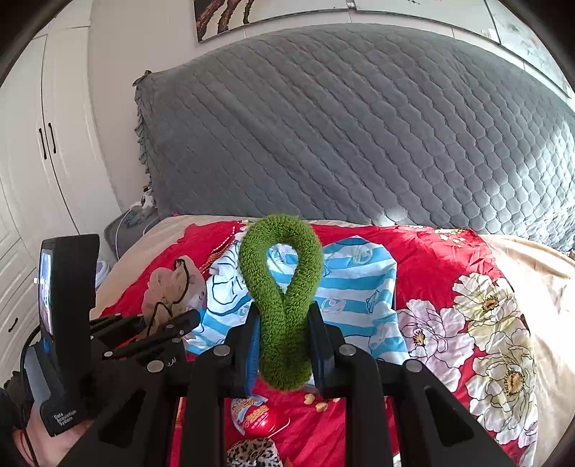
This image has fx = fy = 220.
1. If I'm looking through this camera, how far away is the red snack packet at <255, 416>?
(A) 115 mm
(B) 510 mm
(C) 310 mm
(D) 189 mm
D
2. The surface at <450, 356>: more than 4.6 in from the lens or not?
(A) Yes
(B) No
A
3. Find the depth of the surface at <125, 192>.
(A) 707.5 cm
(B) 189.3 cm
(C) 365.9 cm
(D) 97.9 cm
D
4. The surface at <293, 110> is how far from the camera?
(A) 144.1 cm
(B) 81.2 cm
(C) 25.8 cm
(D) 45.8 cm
D
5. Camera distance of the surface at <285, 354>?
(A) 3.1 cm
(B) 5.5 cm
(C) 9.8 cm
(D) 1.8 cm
C
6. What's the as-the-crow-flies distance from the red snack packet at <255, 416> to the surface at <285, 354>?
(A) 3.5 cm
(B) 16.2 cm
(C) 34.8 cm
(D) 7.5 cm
B
